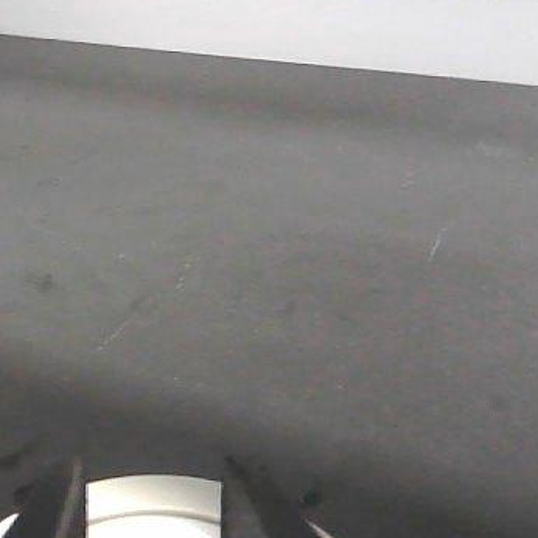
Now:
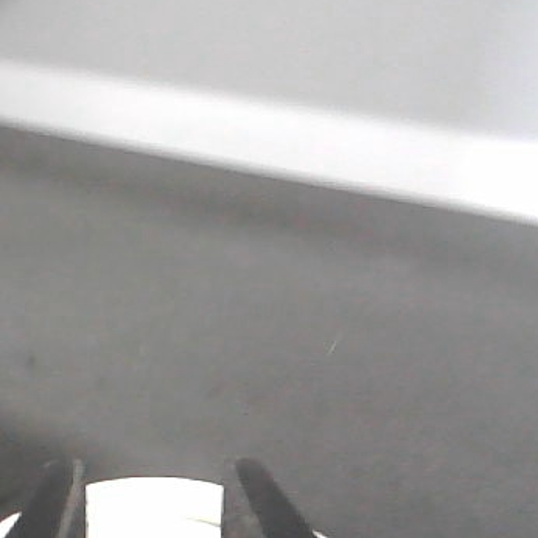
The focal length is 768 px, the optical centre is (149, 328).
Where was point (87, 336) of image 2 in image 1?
[116, 251]
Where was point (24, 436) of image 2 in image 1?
[38, 375]
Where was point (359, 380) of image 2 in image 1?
[477, 284]
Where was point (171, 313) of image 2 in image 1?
[220, 219]
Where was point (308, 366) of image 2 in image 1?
[405, 271]
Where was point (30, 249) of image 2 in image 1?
[40, 159]
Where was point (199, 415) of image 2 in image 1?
[270, 339]
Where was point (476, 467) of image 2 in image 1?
out of view
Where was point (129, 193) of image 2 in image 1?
[156, 94]
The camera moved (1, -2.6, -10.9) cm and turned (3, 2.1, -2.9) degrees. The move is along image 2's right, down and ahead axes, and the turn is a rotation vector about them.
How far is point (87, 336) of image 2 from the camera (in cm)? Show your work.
In image 1: (116, 251)
Lens distortion: small
With the camera's turn undone = (116, 251) rotated by (-3, -2.1, 2.9) degrees = (91, 289)
Parallax in y = 289 - 336 = -47 px
Pixels from centre = 289 - 328 = -39 px
Depth = (focal length * move down - pixels from centre * move ahead) / parallax = (768 * (-2.6) - (-39) * (-10.9)) / (-47) = (-1996.8 - 425.1) / (-47) = -2421.9 / (-47) = 51.5 cm
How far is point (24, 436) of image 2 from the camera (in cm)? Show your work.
In image 1: (38, 375)
Lens distortion: small
With the camera's turn undone = (38, 375) rotated by (-3, -2.1, 2.9) degrees = (5, 409)
Parallax in y = 409 - 436 = -27 px
Pixels from centre = 409 - 328 = 81 px
Depth = (focal length * move down - pixels from centre * move ahead) / parallax = (768 * (-2.6) - 81 * (-10.9)) / (-27) = (-1996.8 - (-882.9)) / (-27) = -1113.9 / (-27) = 41.3 cm
